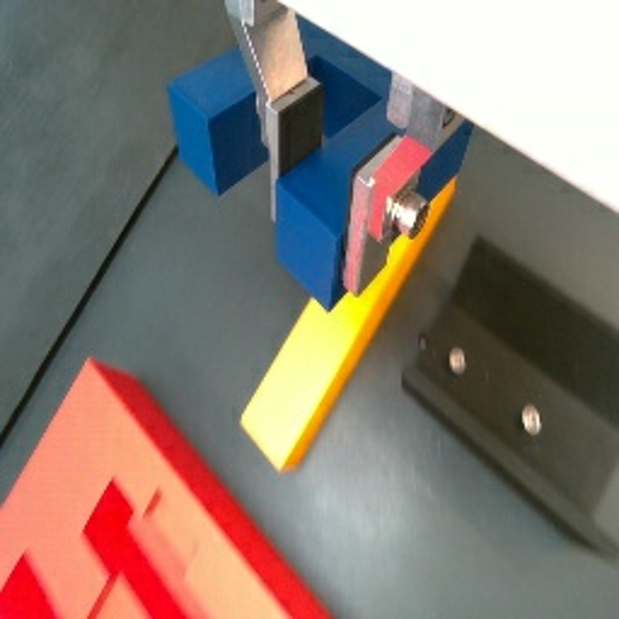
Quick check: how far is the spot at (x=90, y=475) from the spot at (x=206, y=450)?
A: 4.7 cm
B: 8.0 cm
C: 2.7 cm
B
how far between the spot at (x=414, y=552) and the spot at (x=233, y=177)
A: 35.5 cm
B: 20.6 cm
B
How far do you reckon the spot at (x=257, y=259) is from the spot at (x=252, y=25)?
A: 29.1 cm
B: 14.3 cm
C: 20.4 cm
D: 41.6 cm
C
